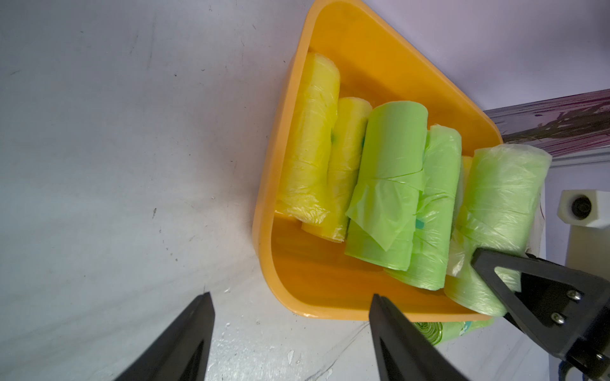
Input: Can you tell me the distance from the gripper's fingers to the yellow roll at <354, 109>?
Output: 17.3 centimeters
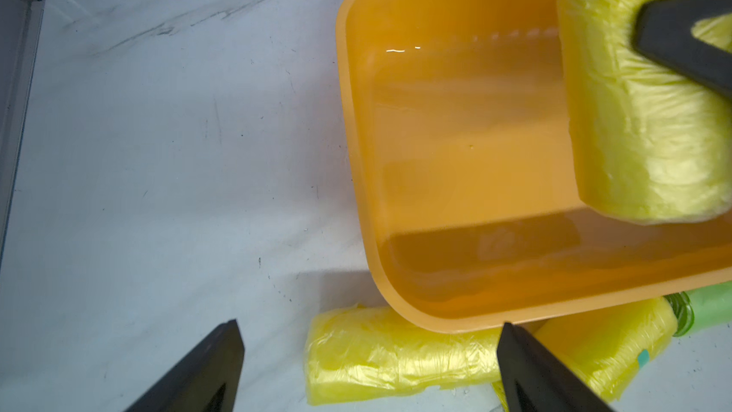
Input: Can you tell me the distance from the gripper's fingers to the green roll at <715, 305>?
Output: 25.2 centimeters
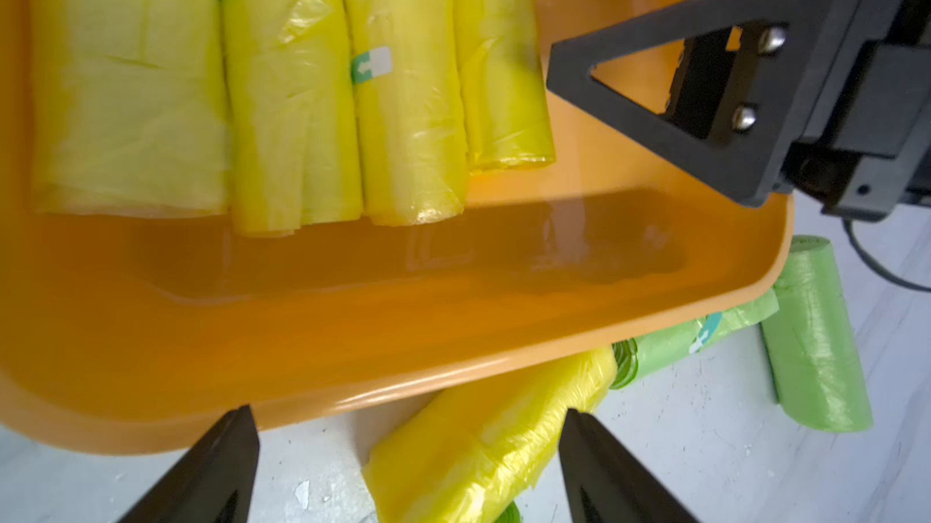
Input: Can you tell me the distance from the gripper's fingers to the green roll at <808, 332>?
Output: 34.0 centimeters
